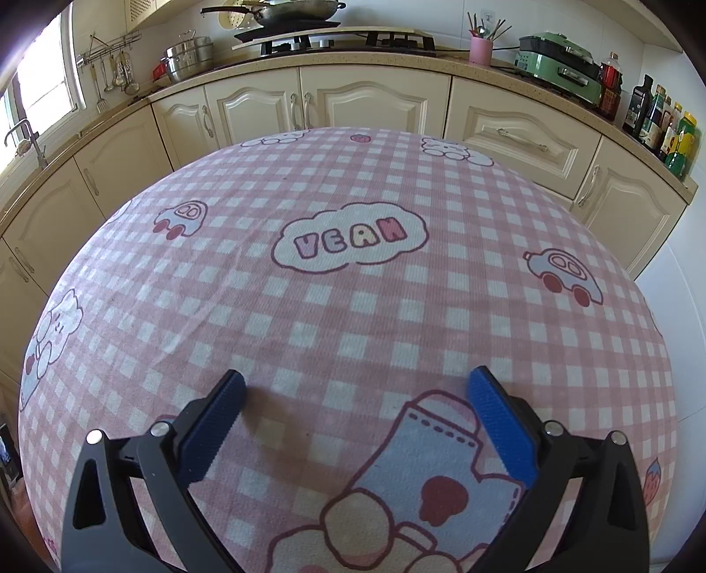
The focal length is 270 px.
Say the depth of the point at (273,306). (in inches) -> Approximately 5.3 in
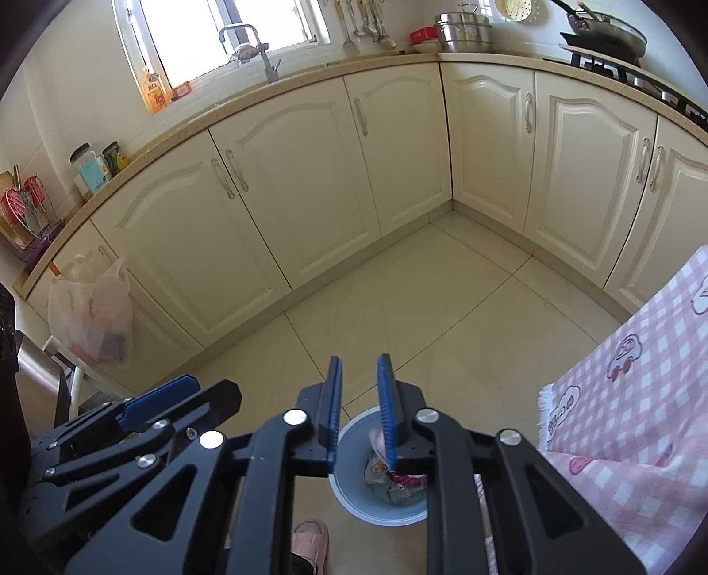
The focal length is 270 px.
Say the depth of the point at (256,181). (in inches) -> Approximately 27.6 in
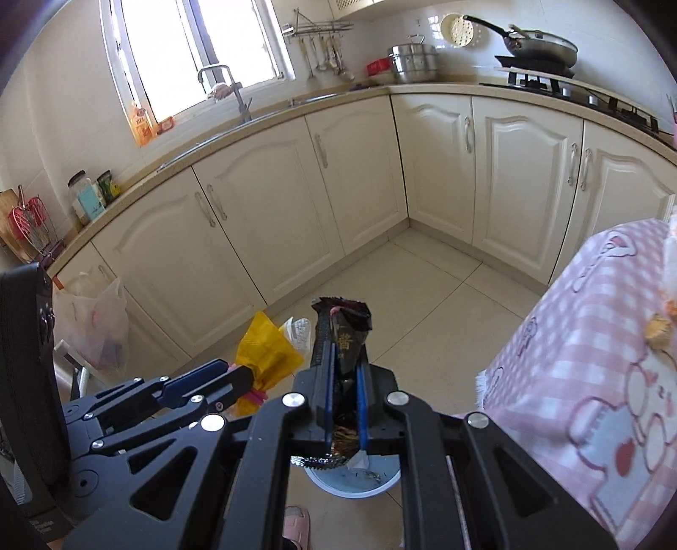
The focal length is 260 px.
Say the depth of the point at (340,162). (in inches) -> Approximately 37.5 in
